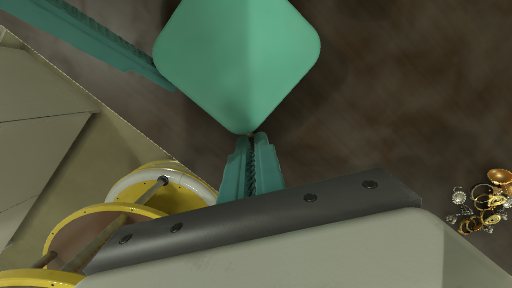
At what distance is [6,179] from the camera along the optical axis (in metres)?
0.715

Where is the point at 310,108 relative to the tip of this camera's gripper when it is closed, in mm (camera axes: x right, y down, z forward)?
(57, -37, 4)

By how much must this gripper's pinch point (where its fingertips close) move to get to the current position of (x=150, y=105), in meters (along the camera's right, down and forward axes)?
(-0.105, -0.040, 0.005)

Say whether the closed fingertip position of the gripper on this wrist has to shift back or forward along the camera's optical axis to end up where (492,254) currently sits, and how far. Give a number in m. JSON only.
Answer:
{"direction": "forward", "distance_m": 0.051}

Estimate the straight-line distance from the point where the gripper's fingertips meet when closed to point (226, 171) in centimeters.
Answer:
6.7

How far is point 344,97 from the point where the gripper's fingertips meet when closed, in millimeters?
101

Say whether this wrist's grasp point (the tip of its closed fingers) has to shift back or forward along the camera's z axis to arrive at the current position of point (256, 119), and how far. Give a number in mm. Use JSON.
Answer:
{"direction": "back", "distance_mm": 43}

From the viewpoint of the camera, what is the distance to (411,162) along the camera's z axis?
20.4cm

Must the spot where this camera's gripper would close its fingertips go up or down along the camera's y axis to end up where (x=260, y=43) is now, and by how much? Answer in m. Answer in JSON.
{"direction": "up", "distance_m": 0.070}

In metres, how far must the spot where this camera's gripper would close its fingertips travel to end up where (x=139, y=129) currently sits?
0.122

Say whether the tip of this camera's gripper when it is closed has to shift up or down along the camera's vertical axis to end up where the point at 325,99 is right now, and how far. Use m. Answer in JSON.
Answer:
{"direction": "up", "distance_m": 0.045}

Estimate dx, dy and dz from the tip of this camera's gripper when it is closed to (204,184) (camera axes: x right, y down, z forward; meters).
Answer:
(-0.230, 0.181, 0.662)

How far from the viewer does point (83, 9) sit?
168mm

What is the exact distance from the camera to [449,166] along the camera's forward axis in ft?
0.673

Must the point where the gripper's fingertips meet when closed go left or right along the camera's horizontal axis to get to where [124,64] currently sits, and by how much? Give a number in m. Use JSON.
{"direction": "left", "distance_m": 0.088}

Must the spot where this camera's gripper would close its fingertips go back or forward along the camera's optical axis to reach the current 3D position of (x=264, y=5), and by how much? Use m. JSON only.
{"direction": "back", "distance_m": 0.063}

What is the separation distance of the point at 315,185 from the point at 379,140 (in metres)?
0.167

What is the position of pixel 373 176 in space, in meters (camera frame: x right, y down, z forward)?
(0.042, 0.012, 0.068)

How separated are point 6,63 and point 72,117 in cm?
30.8

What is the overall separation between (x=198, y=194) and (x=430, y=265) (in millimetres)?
864
